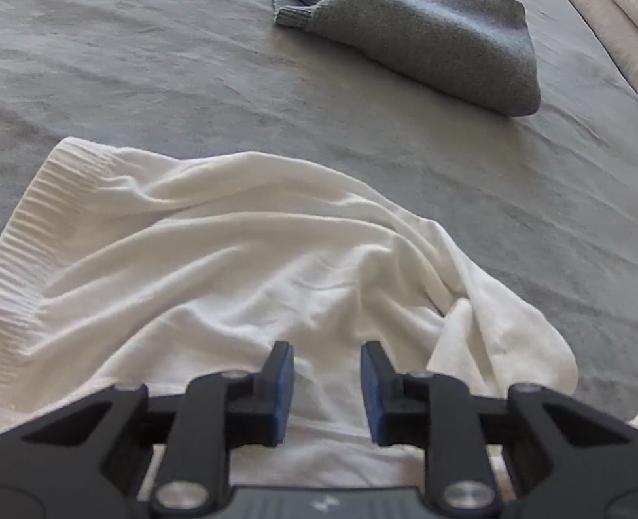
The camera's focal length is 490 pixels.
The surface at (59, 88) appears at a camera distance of 22.2 cm.
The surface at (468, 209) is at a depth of 29.0 cm.
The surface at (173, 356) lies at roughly 16.5 cm from the camera.
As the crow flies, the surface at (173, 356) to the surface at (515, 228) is 23.2 cm.
